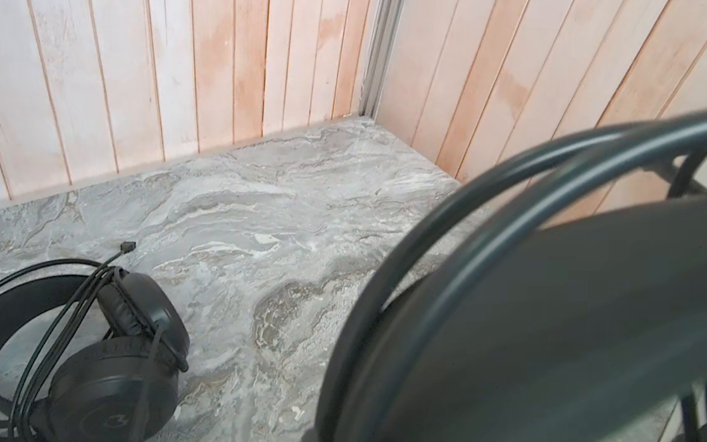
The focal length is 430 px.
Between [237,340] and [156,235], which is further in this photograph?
[156,235]

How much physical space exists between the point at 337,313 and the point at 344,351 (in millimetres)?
466

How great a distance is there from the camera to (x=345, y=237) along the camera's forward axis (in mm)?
653

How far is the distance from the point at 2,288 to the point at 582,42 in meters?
0.858

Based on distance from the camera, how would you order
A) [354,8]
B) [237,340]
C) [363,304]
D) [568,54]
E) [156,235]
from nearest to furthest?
[363,304] → [237,340] → [156,235] → [568,54] → [354,8]

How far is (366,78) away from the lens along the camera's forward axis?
973 mm

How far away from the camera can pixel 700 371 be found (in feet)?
0.208

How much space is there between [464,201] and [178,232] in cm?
56.1

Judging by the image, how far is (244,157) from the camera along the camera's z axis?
0.749 m

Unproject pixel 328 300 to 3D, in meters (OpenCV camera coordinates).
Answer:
(-0.035, 0.097, 0.559)

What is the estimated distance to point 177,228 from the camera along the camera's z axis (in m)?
0.592

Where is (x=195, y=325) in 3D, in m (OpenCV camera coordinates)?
(-0.184, 0.113, 0.489)

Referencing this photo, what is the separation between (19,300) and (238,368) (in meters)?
0.230

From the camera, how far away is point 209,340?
0.479 m

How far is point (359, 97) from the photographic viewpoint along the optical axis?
998 millimetres

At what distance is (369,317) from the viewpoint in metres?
0.092

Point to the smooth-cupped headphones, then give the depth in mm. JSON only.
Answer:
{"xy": [106, 385], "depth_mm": 328}

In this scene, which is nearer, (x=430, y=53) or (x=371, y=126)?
(x=430, y=53)
